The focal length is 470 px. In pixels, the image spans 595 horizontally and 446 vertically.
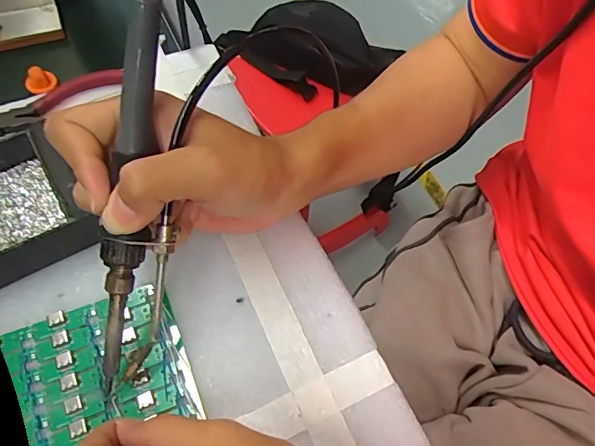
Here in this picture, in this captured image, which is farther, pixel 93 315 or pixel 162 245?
pixel 93 315

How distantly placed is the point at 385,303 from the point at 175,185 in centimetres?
25.3

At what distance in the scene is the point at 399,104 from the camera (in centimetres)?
32.5

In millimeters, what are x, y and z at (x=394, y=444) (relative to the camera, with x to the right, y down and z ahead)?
(48, 111, 233)

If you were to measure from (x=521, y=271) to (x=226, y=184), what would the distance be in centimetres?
28.9

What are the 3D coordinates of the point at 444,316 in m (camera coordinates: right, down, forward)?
(0.121, 0.077, 0.383)

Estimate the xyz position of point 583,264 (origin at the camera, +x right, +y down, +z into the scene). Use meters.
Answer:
(0.202, 0.029, 0.329)

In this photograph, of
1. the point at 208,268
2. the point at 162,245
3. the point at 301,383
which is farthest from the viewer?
the point at 208,268

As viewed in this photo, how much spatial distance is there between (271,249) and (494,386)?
22.4cm

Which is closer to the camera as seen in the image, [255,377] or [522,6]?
[255,377]

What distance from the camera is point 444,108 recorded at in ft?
1.14

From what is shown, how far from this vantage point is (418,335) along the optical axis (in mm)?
374

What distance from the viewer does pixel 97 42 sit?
0.37 metres

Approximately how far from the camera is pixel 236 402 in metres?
0.24

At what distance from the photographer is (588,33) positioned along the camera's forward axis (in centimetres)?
25.3

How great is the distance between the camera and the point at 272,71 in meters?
0.75

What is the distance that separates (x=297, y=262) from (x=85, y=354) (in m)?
0.12

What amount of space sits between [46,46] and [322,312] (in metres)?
0.29

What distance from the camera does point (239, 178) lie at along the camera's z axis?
21.3cm

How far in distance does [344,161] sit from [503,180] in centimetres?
24.1

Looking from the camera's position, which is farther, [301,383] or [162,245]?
[301,383]

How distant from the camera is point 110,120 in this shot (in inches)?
8.38

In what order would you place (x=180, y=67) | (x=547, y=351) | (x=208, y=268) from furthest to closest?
1. (x=547, y=351)
2. (x=180, y=67)
3. (x=208, y=268)
